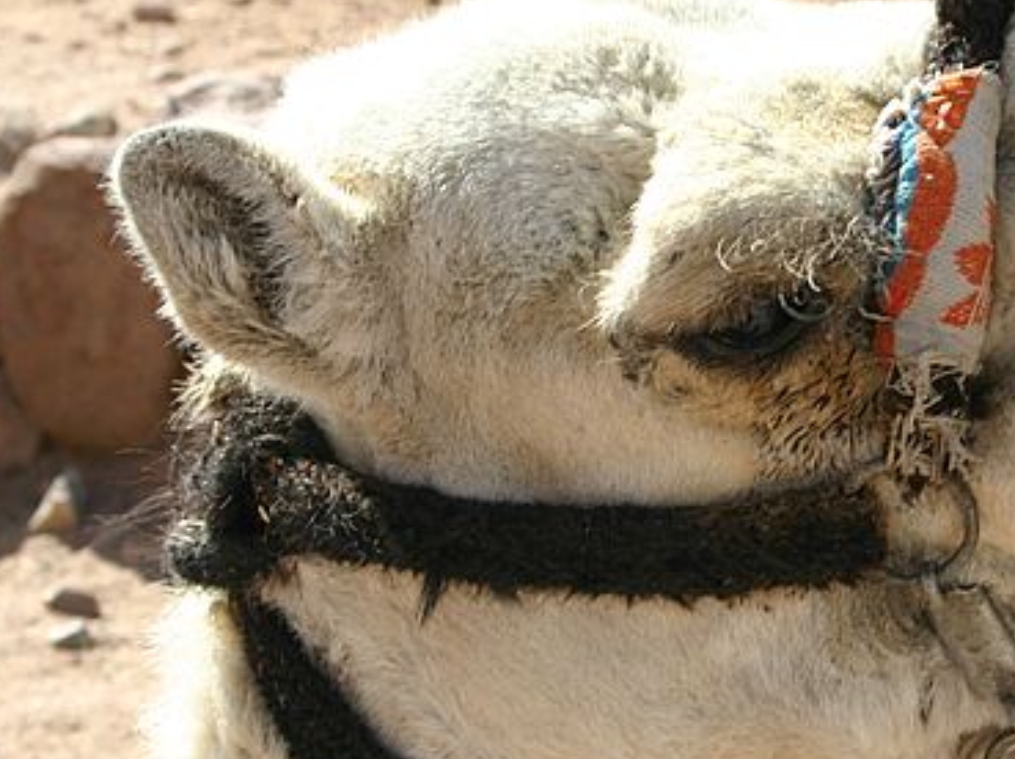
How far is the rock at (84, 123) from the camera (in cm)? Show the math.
Edge pixels: (48, 131), (119, 129)
Real size ≈ 20.5 cm
Size in the image = √((119 - 48)² + (131 - 129)²) = 71 px
Focal length ≈ 2470 px
Depth = focal length · real size / size in the image = 2470 · 20.5 / 71 = 713.2 cm
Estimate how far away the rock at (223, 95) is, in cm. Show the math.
Edge pixels: (164, 97), (281, 89)
Real size ≈ 33.0 cm
Size in the image = √((281 - 164)² + (97 - 89)²) = 117 px
Depth = focal length · real size / size in the image = 2470 · 33.0 / 117 = 696.7 cm
